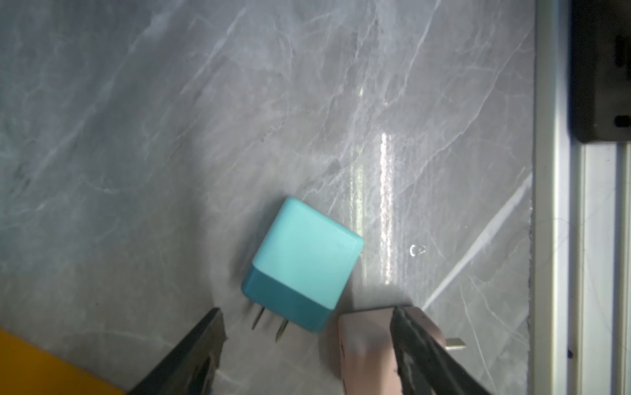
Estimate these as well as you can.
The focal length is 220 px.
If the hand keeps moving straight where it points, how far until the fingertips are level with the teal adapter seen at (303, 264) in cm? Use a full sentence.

In the pointing direction, the distance still to close between the jaws and the teal adapter seen at (303, 264) is 1.1 cm.

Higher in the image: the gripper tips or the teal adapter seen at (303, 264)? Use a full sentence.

The teal adapter seen at (303, 264) is higher in the image.

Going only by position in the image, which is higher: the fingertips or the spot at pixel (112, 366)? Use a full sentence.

The fingertips are higher in the image.

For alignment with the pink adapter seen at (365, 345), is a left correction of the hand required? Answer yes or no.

no

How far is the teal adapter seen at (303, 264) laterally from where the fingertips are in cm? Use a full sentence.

Seen from the wrist camera, the teal adapter seen at (303, 264) is offset from the fingertips by 0.2 cm left.

